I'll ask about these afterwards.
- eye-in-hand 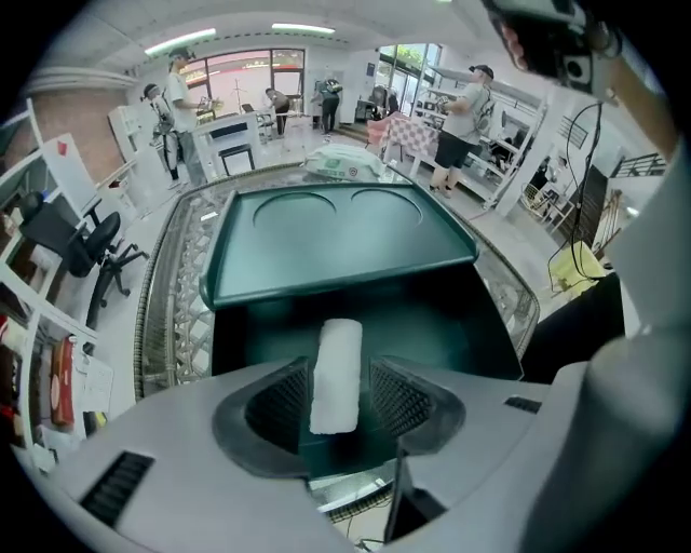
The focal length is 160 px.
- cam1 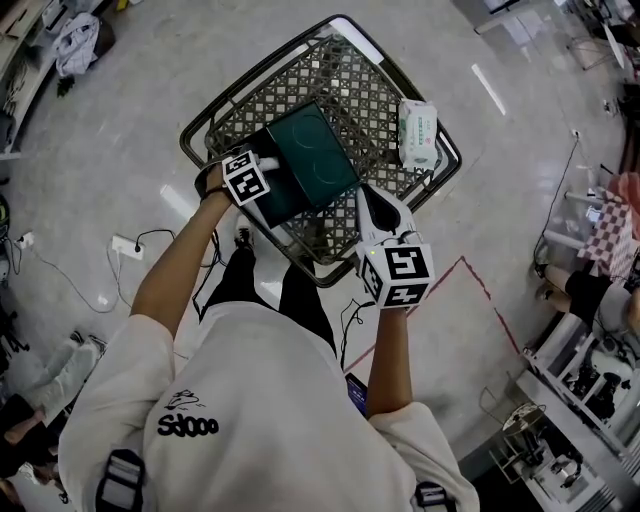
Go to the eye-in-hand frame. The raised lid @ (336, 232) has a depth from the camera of 0.141 m.
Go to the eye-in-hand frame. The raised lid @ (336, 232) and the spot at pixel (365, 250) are 0.031 m apart.
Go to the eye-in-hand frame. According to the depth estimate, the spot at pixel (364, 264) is 0.124 m from the camera.
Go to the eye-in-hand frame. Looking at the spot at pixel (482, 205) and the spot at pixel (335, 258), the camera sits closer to the spot at pixel (335, 258).
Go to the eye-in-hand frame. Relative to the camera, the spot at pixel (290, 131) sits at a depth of 3.378 m.
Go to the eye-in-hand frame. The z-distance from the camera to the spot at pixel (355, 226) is 0.148 m.
